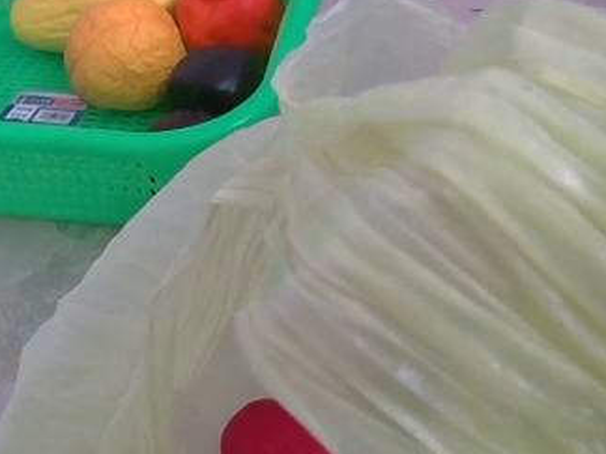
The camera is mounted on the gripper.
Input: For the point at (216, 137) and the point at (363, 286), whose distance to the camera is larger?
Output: point at (216, 137)
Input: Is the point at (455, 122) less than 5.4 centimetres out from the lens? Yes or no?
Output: No.
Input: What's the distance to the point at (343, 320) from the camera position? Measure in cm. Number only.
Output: 8.3
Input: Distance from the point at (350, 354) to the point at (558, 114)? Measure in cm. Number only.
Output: 3.7
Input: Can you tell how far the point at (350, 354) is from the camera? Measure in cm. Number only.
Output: 8.2
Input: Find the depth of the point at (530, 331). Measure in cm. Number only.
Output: 7.6
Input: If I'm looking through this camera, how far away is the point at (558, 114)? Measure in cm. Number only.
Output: 8.4
